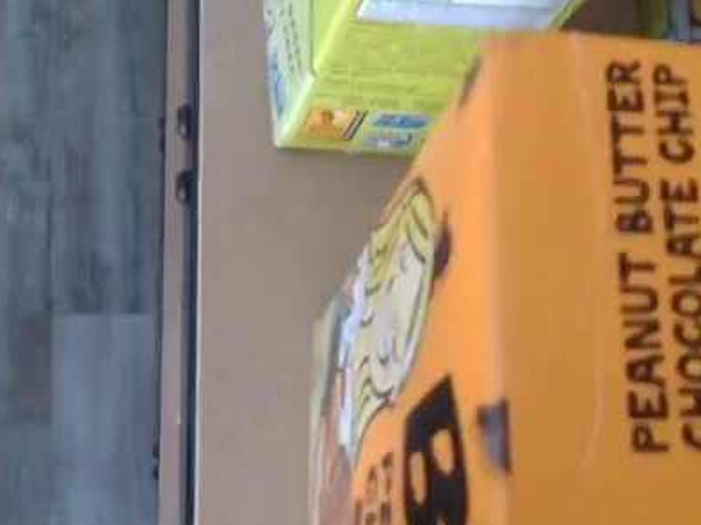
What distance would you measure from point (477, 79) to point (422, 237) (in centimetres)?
2.9

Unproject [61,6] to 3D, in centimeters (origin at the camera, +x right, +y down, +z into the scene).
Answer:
(-29.1, -25.7, 107.0)

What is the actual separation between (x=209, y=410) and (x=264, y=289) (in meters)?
0.034

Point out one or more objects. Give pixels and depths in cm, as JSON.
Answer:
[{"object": "shelf board", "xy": [244, 362], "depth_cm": 26.4}, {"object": "orange box", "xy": [634, 415], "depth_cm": 12.1}]

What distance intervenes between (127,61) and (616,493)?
100.3 cm

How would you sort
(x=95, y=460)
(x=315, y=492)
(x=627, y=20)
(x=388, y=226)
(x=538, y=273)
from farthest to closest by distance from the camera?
1. (x=95, y=460)
2. (x=627, y=20)
3. (x=315, y=492)
4. (x=388, y=226)
5. (x=538, y=273)

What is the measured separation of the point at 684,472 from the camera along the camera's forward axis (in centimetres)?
12.0

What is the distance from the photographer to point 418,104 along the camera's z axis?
25.9cm

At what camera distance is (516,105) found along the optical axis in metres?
0.130

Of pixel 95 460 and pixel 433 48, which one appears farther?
pixel 95 460

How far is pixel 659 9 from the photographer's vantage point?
0.305 m

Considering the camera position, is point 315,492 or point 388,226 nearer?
point 388,226

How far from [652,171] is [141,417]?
87.1cm

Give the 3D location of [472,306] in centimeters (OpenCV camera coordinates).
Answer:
(1.5, 0.5, 12.9)

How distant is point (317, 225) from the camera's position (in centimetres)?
27.8

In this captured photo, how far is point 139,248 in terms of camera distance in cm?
100.5

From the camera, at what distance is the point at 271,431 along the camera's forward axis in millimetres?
259

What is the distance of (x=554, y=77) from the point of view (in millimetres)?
131
